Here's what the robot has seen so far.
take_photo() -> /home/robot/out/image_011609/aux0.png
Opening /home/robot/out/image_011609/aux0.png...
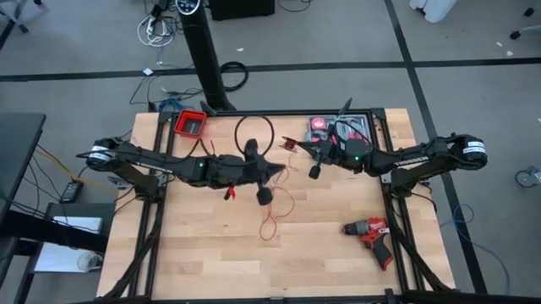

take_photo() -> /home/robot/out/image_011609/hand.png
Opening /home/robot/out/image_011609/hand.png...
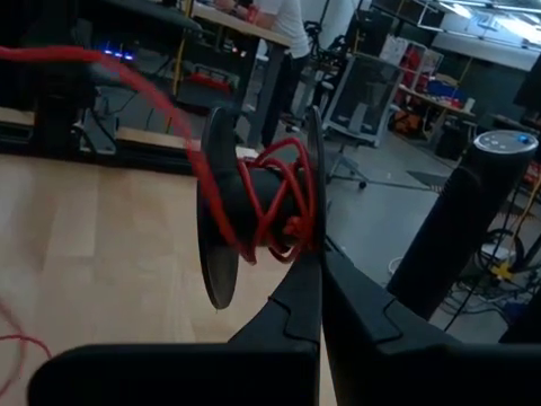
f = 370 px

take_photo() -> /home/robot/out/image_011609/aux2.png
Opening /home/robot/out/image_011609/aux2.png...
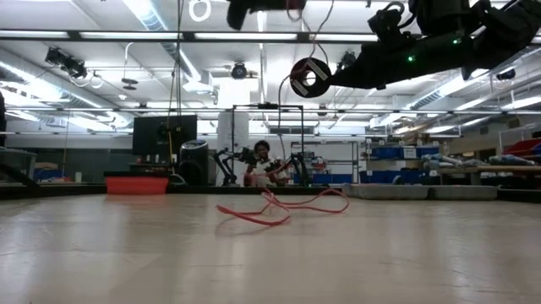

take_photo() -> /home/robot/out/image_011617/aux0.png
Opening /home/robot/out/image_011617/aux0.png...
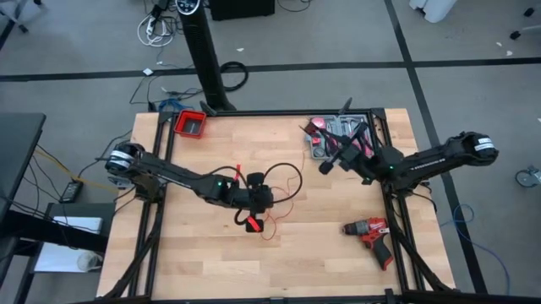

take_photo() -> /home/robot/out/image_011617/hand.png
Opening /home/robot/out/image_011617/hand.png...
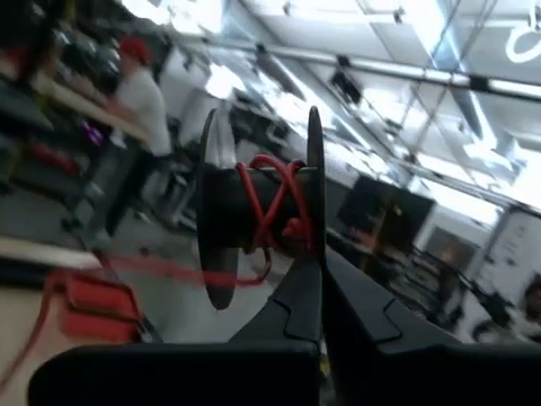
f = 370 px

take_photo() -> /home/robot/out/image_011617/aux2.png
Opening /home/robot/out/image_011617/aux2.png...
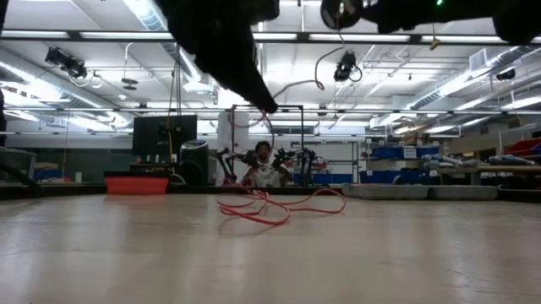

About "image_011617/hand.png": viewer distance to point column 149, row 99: 261 centimeters.
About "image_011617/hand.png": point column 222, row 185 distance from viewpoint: 12 centimeters.
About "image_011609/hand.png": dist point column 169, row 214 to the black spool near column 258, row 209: 41 centimeters.
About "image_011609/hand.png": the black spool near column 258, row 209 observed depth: 12 centimeters.
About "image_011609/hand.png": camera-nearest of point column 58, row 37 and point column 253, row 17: Point column 58, row 37.
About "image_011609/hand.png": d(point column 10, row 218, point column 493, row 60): 543 centimeters.
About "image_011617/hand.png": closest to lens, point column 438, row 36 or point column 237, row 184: Point column 237, row 184.
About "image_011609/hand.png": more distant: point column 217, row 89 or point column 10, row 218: Point column 217, row 89.
